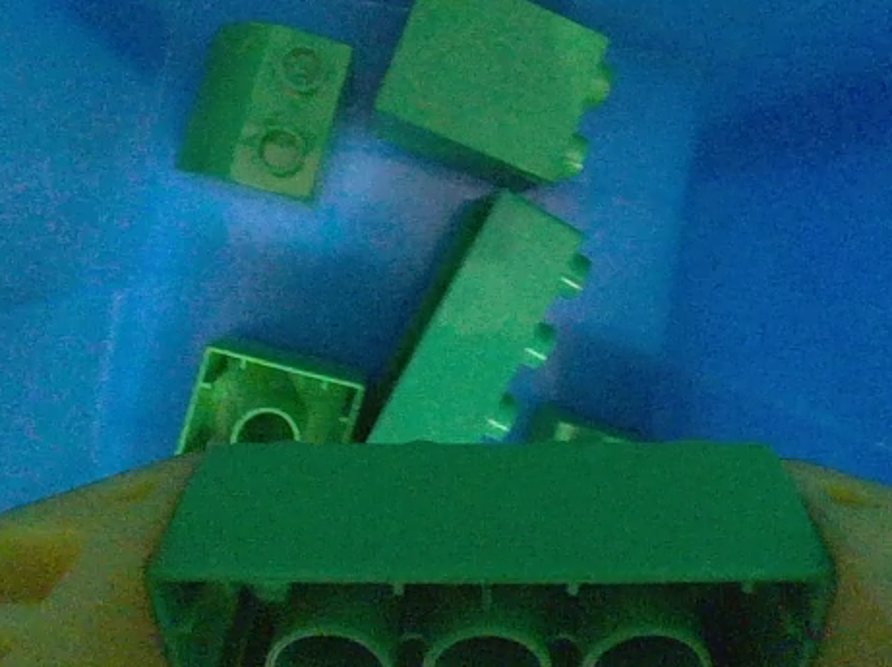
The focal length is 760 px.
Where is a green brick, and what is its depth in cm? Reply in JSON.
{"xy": [492, 80], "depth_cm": 14.7}
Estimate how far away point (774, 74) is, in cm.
15.2
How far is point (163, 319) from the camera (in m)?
0.166
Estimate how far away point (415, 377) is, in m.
0.142
